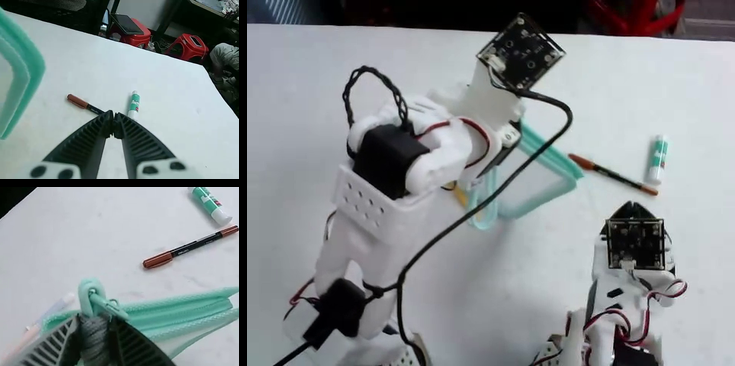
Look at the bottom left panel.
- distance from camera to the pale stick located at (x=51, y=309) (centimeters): 38
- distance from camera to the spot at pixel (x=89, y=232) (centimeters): 41
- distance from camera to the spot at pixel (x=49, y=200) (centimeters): 45
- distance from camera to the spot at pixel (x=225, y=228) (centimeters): 38
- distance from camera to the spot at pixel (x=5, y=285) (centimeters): 41
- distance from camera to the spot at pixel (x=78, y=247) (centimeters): 41
